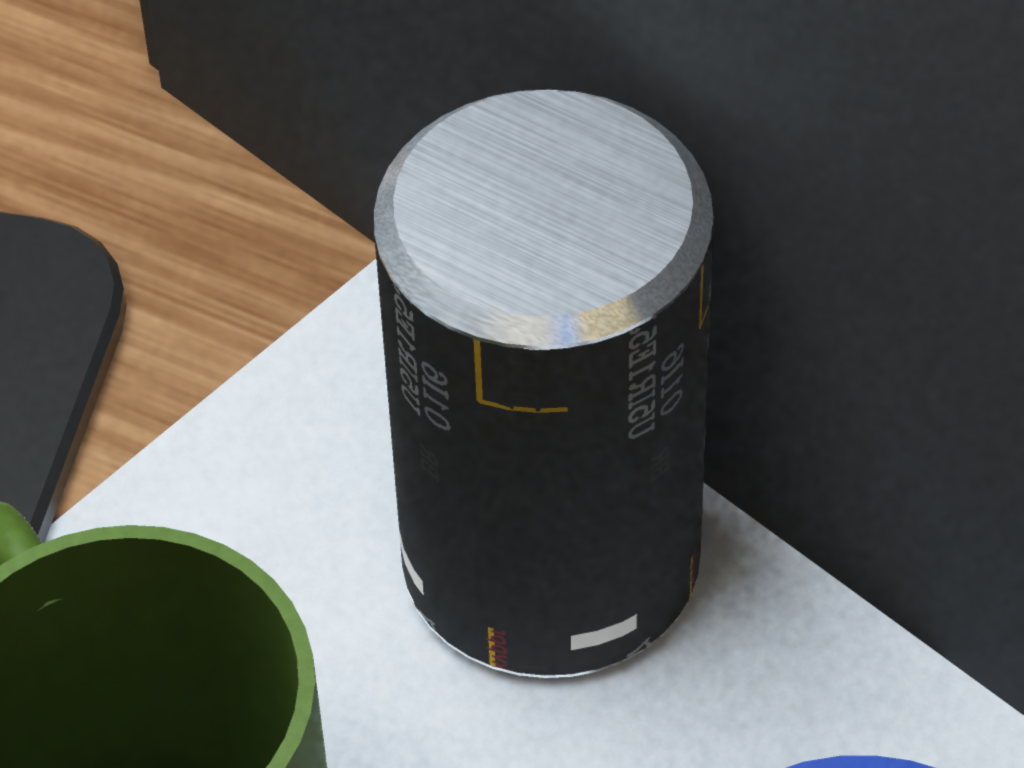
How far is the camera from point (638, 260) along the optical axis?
0.63m

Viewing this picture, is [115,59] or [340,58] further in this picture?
[115,59]

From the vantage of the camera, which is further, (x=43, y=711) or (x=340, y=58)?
(x=340, y=58)

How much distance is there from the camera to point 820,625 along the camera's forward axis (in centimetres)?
72.4

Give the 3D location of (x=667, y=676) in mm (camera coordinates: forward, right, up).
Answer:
(717, 34, -63)

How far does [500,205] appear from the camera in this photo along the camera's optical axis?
25.19 inches

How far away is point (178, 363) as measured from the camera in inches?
30.49

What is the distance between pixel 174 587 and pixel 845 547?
0.527ft

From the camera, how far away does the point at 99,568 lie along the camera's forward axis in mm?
632

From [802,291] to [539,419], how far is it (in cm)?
6.6

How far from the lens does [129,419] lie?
76.5 centimetres

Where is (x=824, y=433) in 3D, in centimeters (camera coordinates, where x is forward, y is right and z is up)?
(69.8, 6.6, -1.0)

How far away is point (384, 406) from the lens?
76.5 centimetres

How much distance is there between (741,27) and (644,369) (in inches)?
2.68

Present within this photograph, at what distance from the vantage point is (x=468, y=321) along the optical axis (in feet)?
2.05

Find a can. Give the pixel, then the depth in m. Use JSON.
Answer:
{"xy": [547, 376], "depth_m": 0.630}

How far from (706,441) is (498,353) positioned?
4.74 inches

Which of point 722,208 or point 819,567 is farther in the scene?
point 819,567
